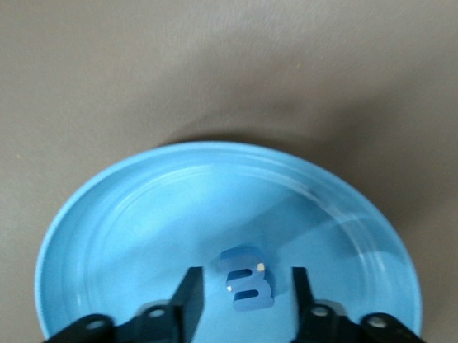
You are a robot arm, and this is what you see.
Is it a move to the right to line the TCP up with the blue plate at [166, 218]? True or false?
False.
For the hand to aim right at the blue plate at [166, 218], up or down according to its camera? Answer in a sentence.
Going by the hand-eye camera, the hand must shift toward the blue plate at [166, 218] up.
